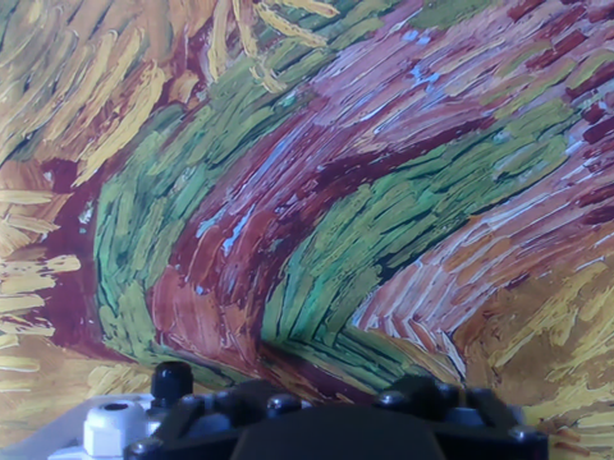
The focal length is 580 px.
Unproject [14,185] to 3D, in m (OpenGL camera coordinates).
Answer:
(-0.217, 0.033, -0.449)

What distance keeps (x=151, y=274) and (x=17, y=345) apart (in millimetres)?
112

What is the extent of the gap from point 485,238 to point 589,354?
0.111 m

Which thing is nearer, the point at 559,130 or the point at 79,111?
the point at 559,130

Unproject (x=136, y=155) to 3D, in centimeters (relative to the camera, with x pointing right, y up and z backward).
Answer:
(-12.7, 5.6, -44.4)

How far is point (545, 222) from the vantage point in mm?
413

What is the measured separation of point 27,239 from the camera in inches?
17.63

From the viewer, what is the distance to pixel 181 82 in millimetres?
441

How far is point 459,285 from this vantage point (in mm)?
417

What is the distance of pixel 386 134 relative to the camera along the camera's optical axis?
0.426m

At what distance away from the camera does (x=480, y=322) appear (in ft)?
1.362

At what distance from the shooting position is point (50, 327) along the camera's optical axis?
1.463 feet

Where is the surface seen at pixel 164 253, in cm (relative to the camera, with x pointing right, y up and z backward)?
(-10.6, -1.8, -44.1)

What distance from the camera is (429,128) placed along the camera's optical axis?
42.3 cm

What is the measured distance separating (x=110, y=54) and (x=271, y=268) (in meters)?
0.201

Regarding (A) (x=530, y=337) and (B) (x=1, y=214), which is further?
(B) (x=1, y=214)

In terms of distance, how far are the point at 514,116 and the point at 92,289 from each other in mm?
338

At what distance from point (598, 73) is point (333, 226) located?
0.224 metres

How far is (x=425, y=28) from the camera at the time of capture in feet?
1.388
